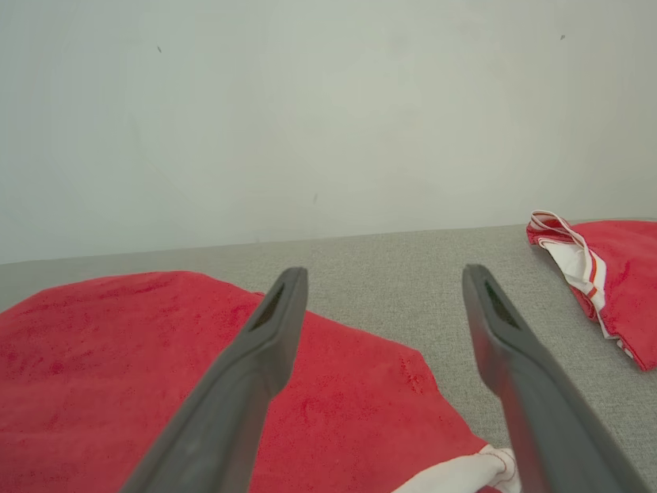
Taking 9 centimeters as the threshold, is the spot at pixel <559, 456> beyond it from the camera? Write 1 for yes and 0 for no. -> 0
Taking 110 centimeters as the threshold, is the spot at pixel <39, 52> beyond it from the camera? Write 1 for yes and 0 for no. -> 0
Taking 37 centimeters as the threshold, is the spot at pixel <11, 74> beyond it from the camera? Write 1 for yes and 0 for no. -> 1
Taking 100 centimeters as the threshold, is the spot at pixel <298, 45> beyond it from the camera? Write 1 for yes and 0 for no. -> 0
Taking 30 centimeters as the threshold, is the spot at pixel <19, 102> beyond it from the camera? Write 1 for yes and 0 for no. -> 1
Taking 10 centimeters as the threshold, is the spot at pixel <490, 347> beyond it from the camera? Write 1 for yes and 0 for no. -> 0
